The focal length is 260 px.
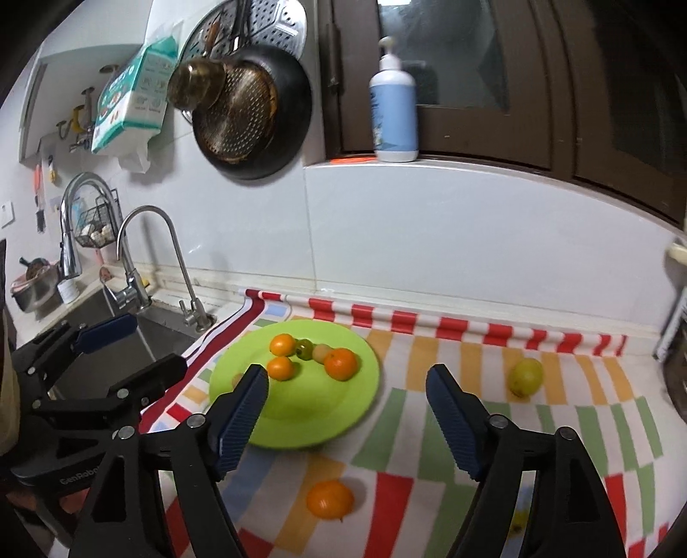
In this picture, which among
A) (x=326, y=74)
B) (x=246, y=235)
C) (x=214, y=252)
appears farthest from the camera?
(x=214, y=252)

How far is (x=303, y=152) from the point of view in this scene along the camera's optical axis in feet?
1.109

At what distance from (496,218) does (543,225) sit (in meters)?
0.073

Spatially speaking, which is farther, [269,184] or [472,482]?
[269,184]

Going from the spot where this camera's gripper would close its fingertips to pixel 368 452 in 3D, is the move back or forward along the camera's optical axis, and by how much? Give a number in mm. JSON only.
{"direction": "forward", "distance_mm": 109}

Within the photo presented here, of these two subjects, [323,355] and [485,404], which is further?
[323,355]

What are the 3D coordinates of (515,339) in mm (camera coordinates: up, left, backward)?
(-67, -256, -343)

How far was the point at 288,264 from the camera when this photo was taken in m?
0.447

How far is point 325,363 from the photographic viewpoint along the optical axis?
0.322 meters

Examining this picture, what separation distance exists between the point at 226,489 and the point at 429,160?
18.59 inches

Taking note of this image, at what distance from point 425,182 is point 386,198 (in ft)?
0.190

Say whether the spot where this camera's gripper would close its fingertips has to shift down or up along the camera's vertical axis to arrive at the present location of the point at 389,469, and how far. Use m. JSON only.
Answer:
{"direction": "down", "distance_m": 0.136}

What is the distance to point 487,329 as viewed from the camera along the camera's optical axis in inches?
13.73

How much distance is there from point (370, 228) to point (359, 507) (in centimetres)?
34.2

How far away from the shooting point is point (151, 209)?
0.316 meters

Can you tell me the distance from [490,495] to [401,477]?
0.691ft

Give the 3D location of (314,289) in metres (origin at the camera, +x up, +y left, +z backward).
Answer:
(0.009, 0.058, -0.451)

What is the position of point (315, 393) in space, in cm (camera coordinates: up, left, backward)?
(-12.0, 3.9, -30.7)

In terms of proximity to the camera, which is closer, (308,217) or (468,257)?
(468,257)

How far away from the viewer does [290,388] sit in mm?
316

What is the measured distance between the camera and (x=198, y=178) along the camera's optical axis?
16.31 inches

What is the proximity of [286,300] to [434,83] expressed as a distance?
1.430 feet

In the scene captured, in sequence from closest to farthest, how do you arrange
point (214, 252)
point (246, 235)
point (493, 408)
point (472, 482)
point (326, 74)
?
point (472, 482) → point (493, 408) → point (326, 74) → point (246, 235) → point (214, 252)

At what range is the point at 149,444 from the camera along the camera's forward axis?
2.33 inches

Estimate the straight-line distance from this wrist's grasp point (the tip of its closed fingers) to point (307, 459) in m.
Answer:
0.173

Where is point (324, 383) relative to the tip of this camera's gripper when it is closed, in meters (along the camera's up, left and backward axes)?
(-0.075, 0.030, -0.193)

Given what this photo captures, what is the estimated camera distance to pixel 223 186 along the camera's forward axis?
0.408 m
